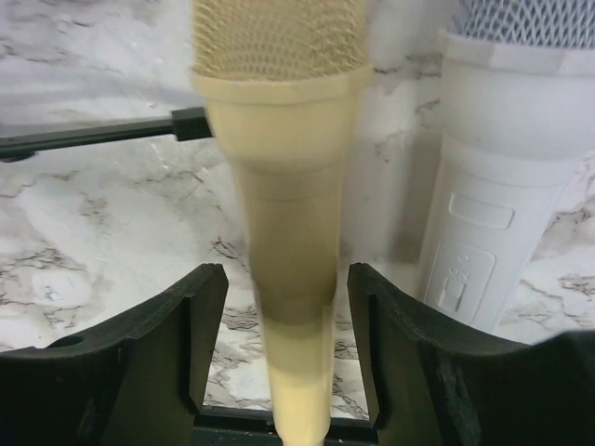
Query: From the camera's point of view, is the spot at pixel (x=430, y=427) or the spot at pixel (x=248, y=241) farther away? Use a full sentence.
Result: Between the spot at pixel (x=430, y=427) and the spot at pixel (x=248, y=241), the one that lies farther from the camera is the spot at pixel (x=248, y=241).
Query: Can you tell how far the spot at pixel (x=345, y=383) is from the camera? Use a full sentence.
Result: Seen from the camera, the spot at pixel (x=345, y=383) lies at a depth of 20.5 centimetres.
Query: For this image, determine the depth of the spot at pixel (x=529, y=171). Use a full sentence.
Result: The range from the camera to the spot at pixel (x=529, y=171) is 9.2 centimetres.
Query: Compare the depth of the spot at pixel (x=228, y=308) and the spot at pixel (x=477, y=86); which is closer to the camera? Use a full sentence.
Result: Weighing the spot at pixel (x=228, y=308) against the spot at pixel (x=477, y=86) for camera distance, the nearer is the spot at pixel (x=477, y=86).
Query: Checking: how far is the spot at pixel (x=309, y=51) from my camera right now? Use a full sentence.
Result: Measured from the camera, the spot at pixel (x=309, y=51) is 8.7 centimetres away.
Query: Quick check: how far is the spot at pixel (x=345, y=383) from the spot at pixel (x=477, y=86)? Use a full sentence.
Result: The estimated distance from the spot at pixel (x=477, y=86) to the spot at pixel (x=345, y=383) is 17.2 centimetres.
